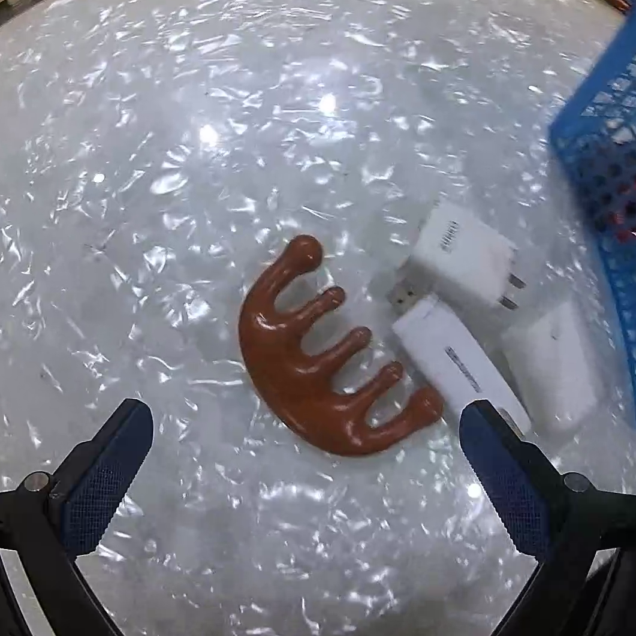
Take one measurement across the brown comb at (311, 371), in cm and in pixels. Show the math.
Physical span ≈ 5.1 cm
Endpoints: (268, 406), (367, 328)
Span in the image = √((367 − 268)² + (406 − 328)²) = 126 px
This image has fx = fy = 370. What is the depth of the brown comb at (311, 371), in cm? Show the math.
Depth = focal length × physical span ÷ span in the image = 370 × 5.1 ÷ 126 = 15.0 cm
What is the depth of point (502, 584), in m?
0.145
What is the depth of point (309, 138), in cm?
18.1
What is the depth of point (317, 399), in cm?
14.1
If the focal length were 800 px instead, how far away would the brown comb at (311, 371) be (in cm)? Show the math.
Depth = focal length × physical span ÷ span in the image = 800 × 5.1 ÷ 126 = 32.4 cm
